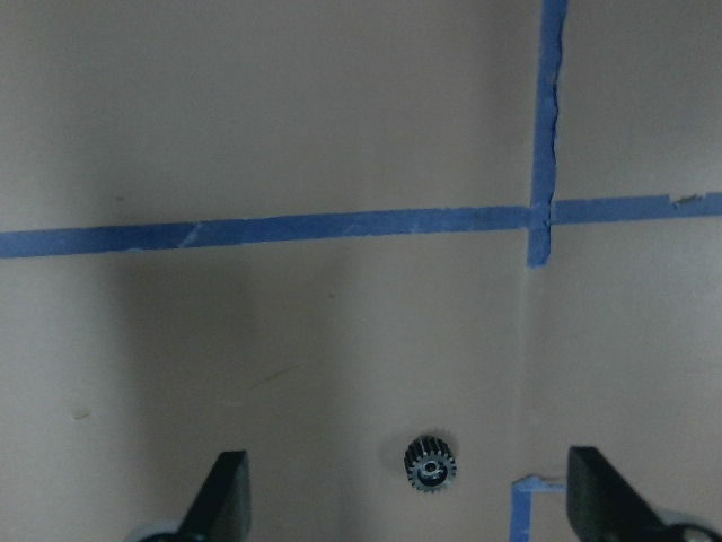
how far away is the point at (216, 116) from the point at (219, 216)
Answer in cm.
approx. 3.7 cm

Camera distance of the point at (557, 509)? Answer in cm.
approx. 25.0 cm

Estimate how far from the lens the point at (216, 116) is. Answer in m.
approx. 0.192 m

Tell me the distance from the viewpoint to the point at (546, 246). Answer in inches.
approx. 8.5 in

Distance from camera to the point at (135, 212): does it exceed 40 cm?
no

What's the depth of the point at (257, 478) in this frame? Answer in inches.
approx. 9.1 in

